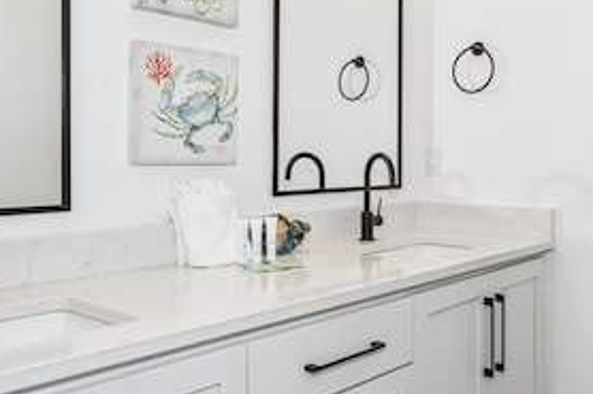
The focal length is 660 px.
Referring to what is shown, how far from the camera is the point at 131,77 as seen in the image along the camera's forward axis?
1.70 m

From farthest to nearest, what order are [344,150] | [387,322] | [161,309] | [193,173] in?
[344,150], [193,173], [387,322], [161,309]

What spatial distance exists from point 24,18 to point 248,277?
2.47 feet

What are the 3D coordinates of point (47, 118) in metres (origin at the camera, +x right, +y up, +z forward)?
(-0.54, 0.18, 1.58)

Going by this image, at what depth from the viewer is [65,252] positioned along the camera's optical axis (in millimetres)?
1601

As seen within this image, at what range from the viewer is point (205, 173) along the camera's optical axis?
6.19 ft

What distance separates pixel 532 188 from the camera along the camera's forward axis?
2206 mm

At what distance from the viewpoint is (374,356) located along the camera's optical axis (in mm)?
1505

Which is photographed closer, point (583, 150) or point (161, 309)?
point (161, 309)

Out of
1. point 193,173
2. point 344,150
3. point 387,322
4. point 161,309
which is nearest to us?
point 161,309

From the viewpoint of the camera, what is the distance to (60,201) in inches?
63.2

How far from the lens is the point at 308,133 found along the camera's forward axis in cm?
216

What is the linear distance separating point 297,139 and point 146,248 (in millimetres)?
617

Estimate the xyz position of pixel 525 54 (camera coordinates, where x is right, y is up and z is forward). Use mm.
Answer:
(803, 499, 2199)

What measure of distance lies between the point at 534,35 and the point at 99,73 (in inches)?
55.3

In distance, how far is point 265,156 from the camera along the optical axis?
6.70 ft

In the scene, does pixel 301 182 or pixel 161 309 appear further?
pixel 301 182

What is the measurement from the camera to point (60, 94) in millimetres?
1590

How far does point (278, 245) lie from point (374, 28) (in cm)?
95

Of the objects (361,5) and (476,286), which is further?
(361,5)

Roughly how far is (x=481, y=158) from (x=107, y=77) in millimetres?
1332

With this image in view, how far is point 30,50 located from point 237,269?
0.69m

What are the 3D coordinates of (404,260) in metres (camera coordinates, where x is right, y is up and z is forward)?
(0.30, -0.17, 1.81)
